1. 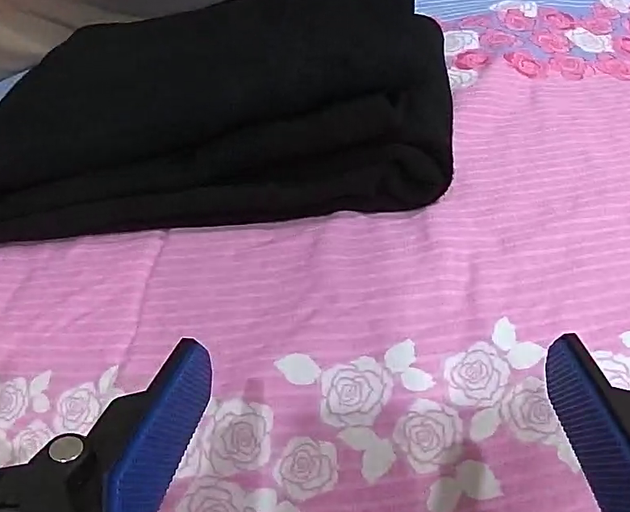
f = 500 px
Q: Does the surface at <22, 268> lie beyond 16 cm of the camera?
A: yes
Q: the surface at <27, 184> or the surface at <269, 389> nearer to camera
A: surface at <269, 389>
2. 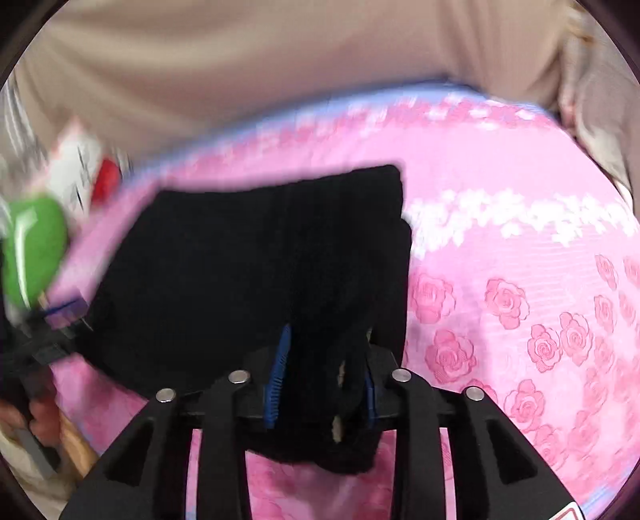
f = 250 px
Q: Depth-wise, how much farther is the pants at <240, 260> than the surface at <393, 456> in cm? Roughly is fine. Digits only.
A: 8
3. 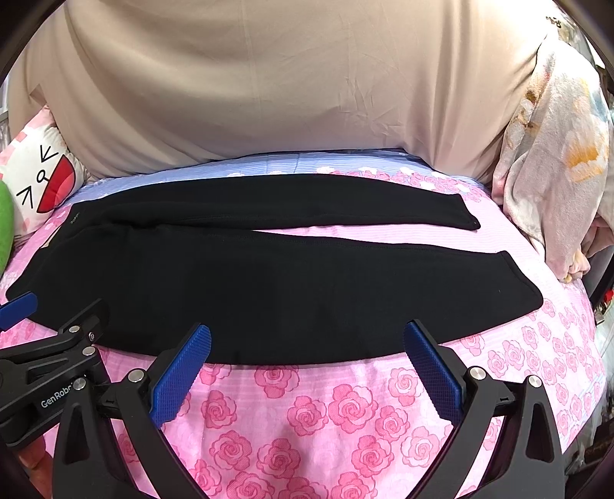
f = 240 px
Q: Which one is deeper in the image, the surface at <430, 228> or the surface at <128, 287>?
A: surface at <430, 228>
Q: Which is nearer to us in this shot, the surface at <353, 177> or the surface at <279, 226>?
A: surface at <279, 226>
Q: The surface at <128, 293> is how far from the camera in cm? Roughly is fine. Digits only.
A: 22
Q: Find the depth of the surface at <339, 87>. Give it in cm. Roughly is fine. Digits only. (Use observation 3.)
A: 37
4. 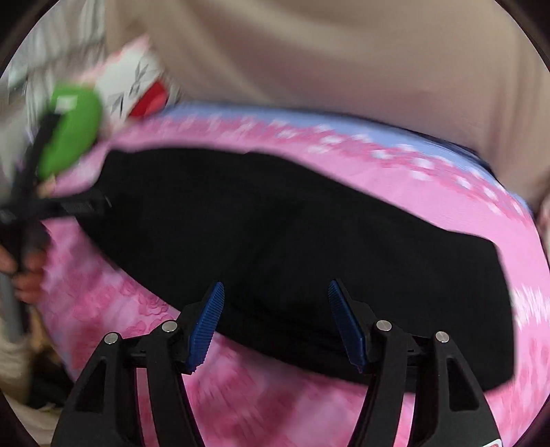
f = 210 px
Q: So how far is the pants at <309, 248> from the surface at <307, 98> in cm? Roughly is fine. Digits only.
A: 41
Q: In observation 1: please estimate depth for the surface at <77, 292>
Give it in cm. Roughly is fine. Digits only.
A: 21
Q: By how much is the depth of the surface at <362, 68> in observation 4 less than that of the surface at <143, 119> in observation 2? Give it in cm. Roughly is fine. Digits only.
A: 14
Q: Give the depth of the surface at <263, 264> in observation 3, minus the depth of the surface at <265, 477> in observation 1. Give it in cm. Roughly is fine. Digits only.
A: 13
